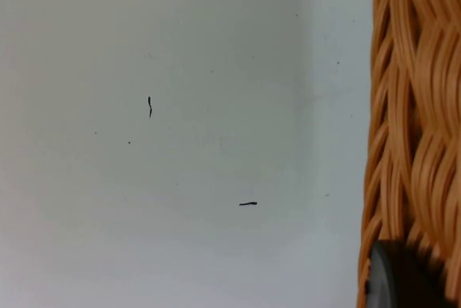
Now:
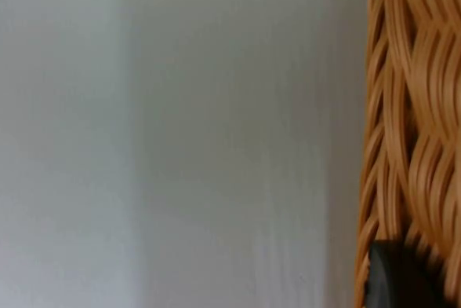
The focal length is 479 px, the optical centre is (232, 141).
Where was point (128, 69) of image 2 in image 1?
out of view
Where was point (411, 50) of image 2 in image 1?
moved
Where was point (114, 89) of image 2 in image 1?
out of view
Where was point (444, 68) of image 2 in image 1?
moved
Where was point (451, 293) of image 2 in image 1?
on the gripper
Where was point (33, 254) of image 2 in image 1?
out of view
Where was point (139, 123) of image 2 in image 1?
out of view
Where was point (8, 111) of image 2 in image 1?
out of view
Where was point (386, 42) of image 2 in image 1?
moved
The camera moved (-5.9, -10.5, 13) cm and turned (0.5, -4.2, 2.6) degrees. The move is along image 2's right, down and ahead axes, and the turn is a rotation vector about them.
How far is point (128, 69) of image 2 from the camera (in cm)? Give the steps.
Same point in image 1: out of view, so can't triangulate
Estimated depth ~ 16.2 cm
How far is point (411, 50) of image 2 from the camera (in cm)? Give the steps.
Same point in image 1: it moved, so can't triangulate
Estimated depth ~ 10.8 cm
